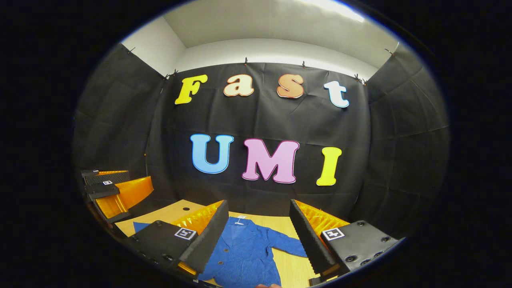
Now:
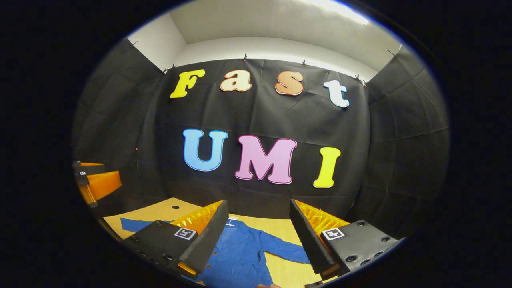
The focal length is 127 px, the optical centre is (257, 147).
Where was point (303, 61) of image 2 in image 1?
[303, 63]
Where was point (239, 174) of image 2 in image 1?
[246, 175]
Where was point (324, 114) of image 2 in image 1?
[325, 115]
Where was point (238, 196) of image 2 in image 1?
[245, 196]
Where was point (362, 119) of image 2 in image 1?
[362, 119]
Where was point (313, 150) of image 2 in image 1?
[315, 150]
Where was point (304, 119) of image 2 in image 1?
[306, 120]
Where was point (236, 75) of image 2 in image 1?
[238, 80]
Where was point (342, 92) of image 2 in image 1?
[342, 92]
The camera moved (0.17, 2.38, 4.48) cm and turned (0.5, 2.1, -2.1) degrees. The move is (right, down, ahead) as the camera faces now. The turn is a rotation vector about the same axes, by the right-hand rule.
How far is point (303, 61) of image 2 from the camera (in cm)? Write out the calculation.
In image 1: (303, 63)
Lens distortion: too large to triangulate
Estimated depth ≈ 80.1 cm
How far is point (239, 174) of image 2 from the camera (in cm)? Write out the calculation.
In image 1: (246, 175)
Lens distortion: small
Without the rotation = (246, 175) rotated by (-0.5, -2.1, 2.1) degrees = (240, 176)
Disparity in y = 176 - 174 = 2 px, too small to triangulate
Estimated depth ≈ 77.0 cm
